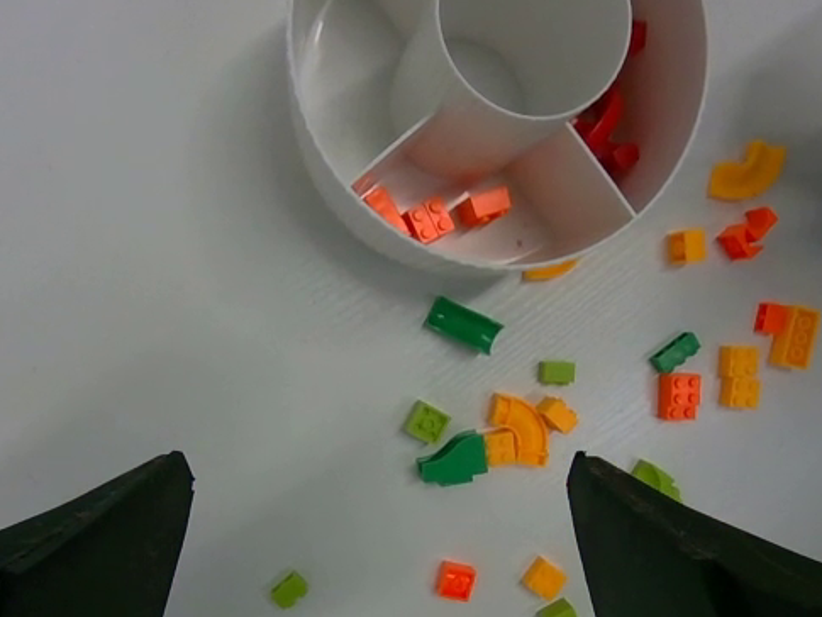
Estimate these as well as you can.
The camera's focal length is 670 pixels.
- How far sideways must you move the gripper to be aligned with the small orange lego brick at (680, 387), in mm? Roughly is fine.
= right: 147
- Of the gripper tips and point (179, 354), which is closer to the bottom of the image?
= the gripper tips
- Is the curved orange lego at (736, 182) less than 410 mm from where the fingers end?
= yep
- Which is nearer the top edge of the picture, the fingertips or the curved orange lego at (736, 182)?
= the curved orange lego at (736, 182)
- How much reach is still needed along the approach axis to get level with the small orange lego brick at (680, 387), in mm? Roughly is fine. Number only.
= 134
